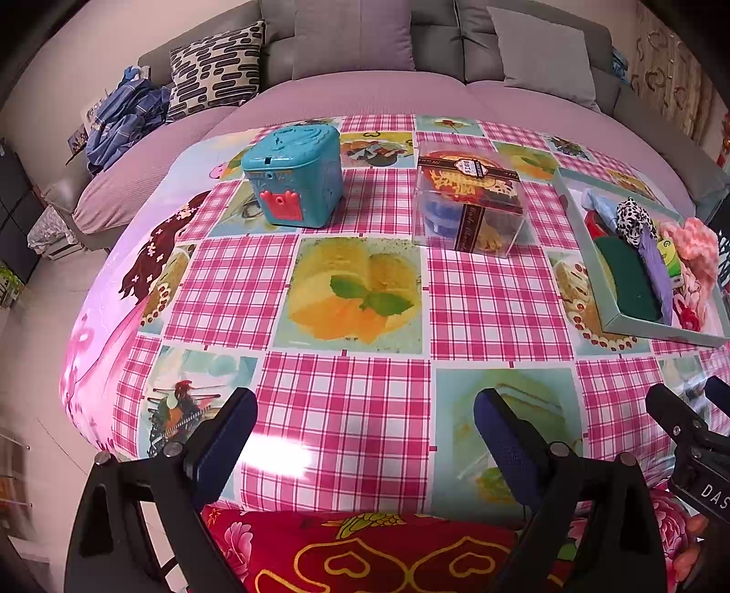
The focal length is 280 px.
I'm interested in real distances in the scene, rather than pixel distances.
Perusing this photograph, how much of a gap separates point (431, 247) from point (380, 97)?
52.7cm

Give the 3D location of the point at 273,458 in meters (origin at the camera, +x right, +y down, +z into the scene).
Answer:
(-0.061, 0.098, 0.165)

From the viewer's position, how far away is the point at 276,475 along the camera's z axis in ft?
0.520

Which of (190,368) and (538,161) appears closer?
(190,368)

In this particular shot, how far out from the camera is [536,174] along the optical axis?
310 mm

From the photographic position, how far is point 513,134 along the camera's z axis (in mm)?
375

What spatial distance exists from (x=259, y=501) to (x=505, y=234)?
28.3 centimetres

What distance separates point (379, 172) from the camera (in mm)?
321

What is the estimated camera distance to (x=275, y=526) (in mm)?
121

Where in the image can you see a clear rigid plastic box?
(469,199)

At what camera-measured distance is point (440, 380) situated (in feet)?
0.608

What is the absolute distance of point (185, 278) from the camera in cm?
25.9

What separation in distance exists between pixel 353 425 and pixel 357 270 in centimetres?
13.1

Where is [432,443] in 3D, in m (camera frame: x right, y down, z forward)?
(0.044, 0.083, 0.162)

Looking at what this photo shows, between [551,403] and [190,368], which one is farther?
[190,368]

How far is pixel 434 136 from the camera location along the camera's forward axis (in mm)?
369

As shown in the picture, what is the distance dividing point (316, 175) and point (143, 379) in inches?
9.88

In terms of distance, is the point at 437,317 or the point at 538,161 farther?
the point at 538,161

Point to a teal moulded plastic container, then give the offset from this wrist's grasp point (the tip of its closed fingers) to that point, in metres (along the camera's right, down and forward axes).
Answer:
[293,177], offset (-0.060, -0.150, 0.082)
